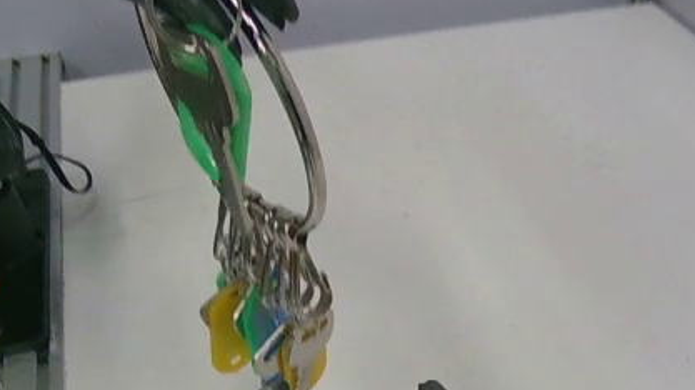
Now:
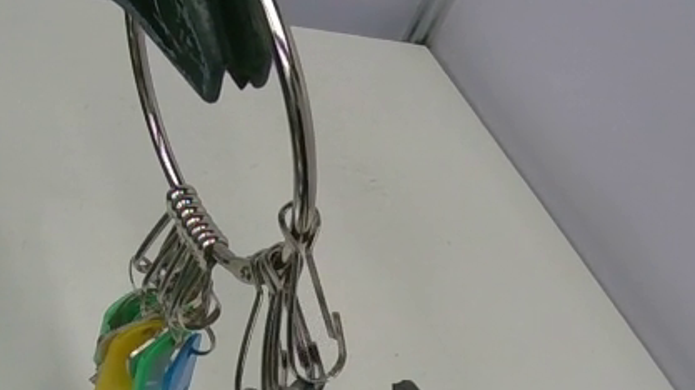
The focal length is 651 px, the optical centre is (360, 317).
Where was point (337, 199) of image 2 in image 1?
[564, 181]
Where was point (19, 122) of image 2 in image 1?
[255, 170]
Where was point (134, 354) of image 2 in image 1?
moved
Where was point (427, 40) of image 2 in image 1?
out of view
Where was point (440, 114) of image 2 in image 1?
[679, 69]
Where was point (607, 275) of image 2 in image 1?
out of view
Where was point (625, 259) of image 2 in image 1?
out of view
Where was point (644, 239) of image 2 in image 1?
out of view
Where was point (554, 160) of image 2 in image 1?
out of view
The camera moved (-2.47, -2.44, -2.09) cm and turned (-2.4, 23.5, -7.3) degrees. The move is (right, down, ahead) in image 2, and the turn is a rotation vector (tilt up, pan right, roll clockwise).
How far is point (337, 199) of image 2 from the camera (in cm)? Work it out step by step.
Same point in image 1: (564, 181)
Lens distortion: small
With the camera's turn undone = (564, 181) rotated by (2.4, -23.5, 7.3) degrees = (308, 168)
Shift in y = 168 - 199 = -31 px
Pixels from centre = 168 - 317 = -149 px
Depth = (focal length · move down - pixels from centre · move ahead) / shift = (651 · (-2.44) - (-149) · (-2.09)) / (-31) = (-1588.44 - 311.41) / (-31) = -1899.85 / (-31) = 61.3 cm
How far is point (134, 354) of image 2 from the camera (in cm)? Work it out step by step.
Same point in image 1: it moved, so can't triangulate
Estimated depth ≈ 20.4 cm
